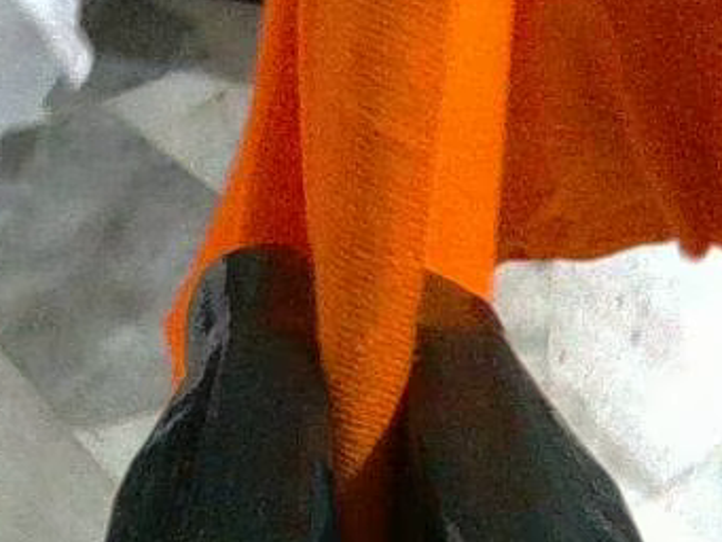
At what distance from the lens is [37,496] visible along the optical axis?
0.833 m

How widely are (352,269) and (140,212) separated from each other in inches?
37.40

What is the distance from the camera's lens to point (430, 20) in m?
0.065

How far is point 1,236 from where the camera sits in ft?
3.222

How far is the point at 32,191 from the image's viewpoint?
1.009 m

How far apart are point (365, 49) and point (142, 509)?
3.8 centimetres

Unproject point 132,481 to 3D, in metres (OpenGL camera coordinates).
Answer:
(-0.017, -0.015, -0.062)

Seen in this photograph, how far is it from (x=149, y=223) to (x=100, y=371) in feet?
0.599

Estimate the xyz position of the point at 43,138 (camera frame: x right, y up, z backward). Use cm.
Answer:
(-40.2, 16.7, -104.9)

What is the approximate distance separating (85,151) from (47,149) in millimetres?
53

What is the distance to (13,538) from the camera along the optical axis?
2.677ft

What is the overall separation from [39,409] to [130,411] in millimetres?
101

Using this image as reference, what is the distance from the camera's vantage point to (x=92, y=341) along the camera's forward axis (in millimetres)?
907

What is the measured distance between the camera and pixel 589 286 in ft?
2.957

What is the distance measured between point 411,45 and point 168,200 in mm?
949

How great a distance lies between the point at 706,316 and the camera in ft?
2.903

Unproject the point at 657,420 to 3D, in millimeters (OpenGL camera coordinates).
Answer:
(274, -139, -836)

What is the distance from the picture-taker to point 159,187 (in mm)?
993
